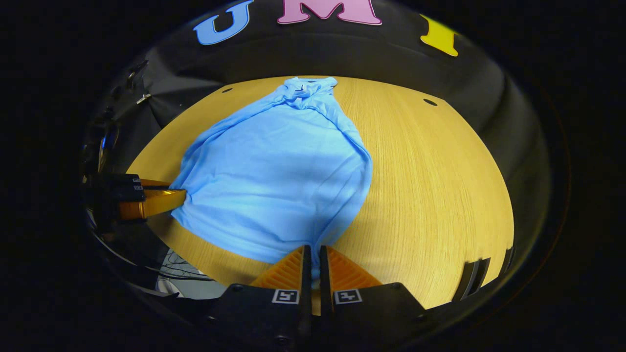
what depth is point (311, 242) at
14 cm

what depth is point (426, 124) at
26 cm

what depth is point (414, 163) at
19 cm

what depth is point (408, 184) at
17 cm

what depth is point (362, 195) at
17 cm

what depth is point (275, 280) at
8 cm

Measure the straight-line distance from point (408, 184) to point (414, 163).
5 cm

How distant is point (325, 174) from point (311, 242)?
9 cm

